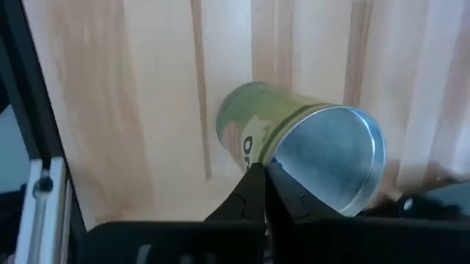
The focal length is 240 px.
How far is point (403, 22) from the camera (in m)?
0.184
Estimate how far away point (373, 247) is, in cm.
3.4
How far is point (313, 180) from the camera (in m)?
0.132
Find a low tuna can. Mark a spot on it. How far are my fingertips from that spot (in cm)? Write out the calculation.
Where the fingertips would meet: pixel (259, 174), depth: about 10.9 cm
Low tuna can: pixel (320, 136), depth: about 13.1 cm
Forward = object depth - fingertip depth = 13.1 - 10.9 = 2.2 cm
Right of the fingertips: about 3.6 cm
Down from the fingertips: about -1.7 cm
Straight-line distance = sqrt(forward^2 + right^2 + down^2) = sqrt(2.2^2 + 3.6^2 + (-1.7)^2) = 4.5 cm
